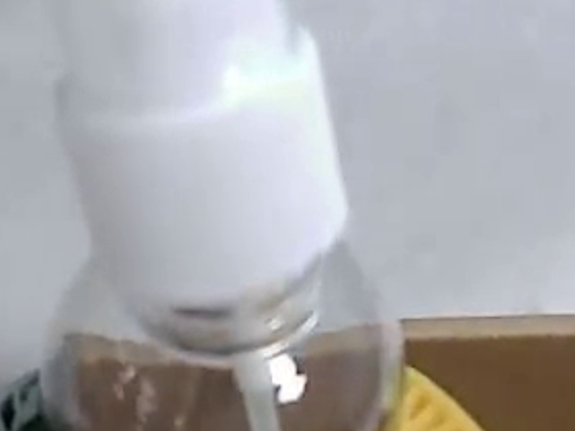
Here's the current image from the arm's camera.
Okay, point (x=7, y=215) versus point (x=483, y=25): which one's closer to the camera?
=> point (x=7, y=215)
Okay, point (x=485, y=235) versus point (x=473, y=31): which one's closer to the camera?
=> point (x=485, y=235)
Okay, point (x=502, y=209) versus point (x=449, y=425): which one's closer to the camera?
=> point (x=449, y=425)
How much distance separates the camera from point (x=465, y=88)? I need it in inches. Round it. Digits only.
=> 11
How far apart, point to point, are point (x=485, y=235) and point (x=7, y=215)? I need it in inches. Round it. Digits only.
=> 5
